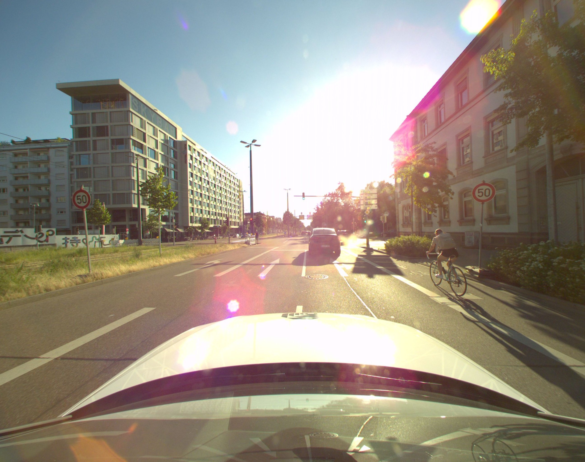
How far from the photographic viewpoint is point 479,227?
1360 centimetres

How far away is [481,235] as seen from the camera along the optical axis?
526 inches

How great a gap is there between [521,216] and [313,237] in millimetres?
10395

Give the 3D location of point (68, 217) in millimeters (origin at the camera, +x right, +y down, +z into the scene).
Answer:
(-56917, -3070, 54740)

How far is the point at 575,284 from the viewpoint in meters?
4.32

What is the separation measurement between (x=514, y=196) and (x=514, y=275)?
28.2 feet

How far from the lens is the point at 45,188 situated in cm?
5739

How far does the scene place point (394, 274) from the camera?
750 centimetres

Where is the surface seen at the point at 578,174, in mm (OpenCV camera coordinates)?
(11370, -2192, 8819)

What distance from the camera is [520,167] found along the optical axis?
10.7 m

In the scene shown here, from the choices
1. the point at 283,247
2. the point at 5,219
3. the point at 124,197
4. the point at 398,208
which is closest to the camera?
the point at 283,247

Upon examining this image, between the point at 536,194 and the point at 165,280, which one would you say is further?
the point at 536,194

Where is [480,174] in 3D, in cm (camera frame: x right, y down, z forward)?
(1116, -328, 1328)

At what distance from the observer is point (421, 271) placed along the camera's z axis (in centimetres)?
798

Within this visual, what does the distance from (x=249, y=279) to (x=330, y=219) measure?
201 ft

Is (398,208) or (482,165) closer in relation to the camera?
(482,165)

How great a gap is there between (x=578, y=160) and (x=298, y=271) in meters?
12.1

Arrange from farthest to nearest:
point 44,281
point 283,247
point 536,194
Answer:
point 283,247, point 536,194, point 44,281

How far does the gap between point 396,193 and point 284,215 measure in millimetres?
39867

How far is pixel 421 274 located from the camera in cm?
754

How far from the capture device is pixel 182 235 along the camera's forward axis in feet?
226

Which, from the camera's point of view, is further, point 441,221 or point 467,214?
point 441,221

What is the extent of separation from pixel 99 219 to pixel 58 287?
85.4 ft
